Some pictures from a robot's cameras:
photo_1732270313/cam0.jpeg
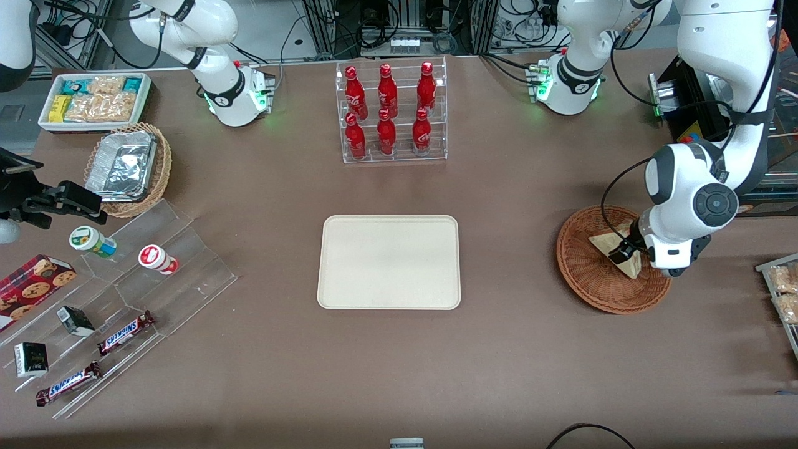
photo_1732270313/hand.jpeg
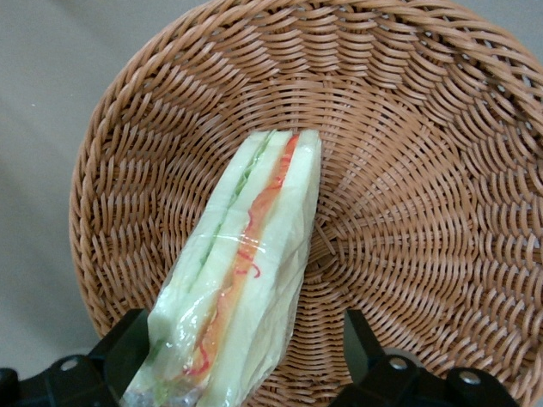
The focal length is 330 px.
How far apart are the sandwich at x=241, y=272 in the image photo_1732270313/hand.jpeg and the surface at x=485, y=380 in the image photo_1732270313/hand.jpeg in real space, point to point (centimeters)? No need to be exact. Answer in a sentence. The actual distance between the sandwich at x=241, y=272 in the image photo_1732270313/hand.jpeg and the surface at x=485, y=380 in the image photo_1732270313/hand.jpeg is close to 10 centimeters.
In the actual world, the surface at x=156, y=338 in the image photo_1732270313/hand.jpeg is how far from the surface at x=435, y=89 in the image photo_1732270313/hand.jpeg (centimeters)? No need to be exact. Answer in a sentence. The distance from the surface at x=156, y=338 in the image photo_1732270313/hand.jpeg to the surface at x=435, y=89 in the image photo_1732270313/hand.jpeg is 19 centimeters.
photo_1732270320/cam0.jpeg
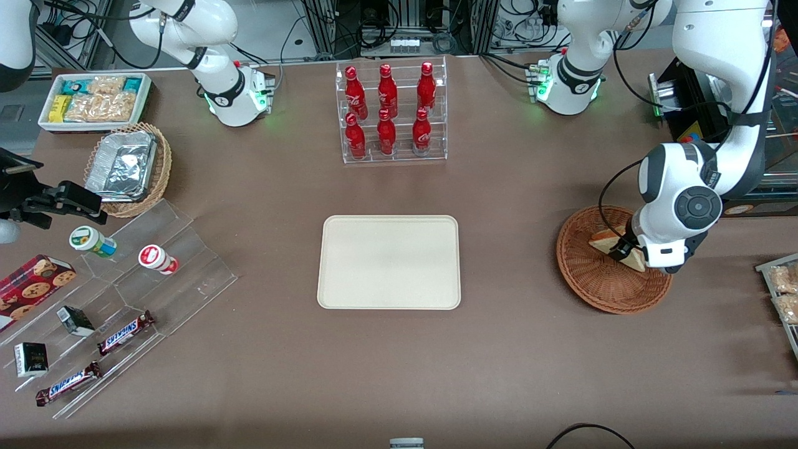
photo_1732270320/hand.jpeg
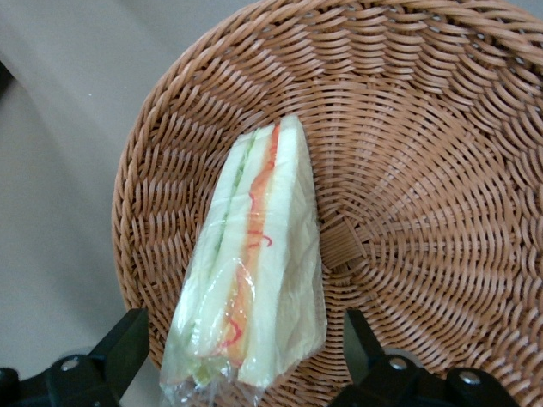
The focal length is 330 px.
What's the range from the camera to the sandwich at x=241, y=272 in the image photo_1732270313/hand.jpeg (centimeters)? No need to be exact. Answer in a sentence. The sandwich at x=241, y=272 in the image photo_1732270313/hand.jpeg is at a depth of 15 centimeters.
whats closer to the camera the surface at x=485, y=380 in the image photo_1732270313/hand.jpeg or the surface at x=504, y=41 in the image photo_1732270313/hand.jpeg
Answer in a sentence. When the surface at x=485, y=380 in the image photo_1732270313/hand.jpeg and the surface at x=504, y=41 in the image photo_1732270313/hand.jpeg are compared by distance to the camera, the closer is the surface at x=485, y=380 in the image photo_1732270313/hand.jpeg.
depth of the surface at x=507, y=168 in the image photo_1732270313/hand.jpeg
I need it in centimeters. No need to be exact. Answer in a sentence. The camera sees the surface at x=507, y=168 in the image photo_1732270313/hand.jpeg at a depth of 18 centimeters.
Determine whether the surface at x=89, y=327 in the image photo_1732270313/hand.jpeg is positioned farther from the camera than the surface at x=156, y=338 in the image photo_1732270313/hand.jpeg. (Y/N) Y
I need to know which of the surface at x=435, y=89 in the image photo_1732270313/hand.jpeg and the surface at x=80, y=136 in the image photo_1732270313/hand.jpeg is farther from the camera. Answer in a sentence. In terms of distance to the camera, between the surface at x=435, y=89 in the image photo_1732270313/hand.jpeg and the surface at x=80, y=136 in the image photo_1732270313/hand.jpeg the larger belongs to the surface at x=80, y=136 in the image photo_1732270313/hand.jpeg.
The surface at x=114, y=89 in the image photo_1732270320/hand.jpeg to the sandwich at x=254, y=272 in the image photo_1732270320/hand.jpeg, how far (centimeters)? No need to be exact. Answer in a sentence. The distance separating the surface at x=114, y=89 in the image photo_1732270320/hand.jpeg and the sandwich at x=254, y=272 in the image photo_1732270320/hand.jpeg is roughly 21 centimeters.
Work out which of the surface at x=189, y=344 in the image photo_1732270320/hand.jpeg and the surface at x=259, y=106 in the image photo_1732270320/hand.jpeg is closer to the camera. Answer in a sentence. Weighing the surface at x=189, y=344 in the image photo_1732270320/hand.jpeg against the surface at x=259, y=106 in the image photo_1732270320/hand.jpeg for camera distance, the nearer is the surface at x=189, y=344 in the image photo_1732270320/hand.jpeg.
